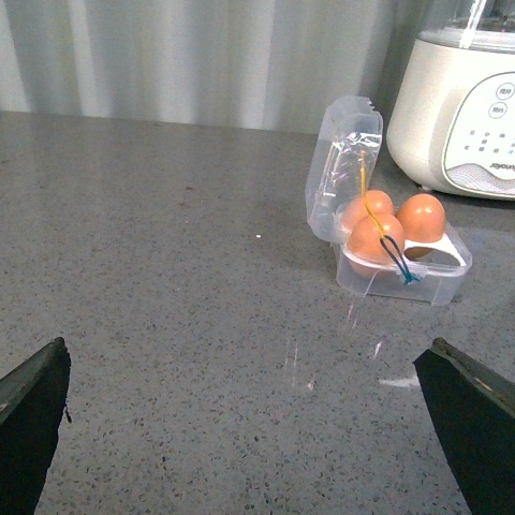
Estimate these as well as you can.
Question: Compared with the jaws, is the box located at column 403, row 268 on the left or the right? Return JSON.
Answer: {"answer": "right"}

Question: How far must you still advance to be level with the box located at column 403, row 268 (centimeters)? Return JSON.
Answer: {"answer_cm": 19.7}

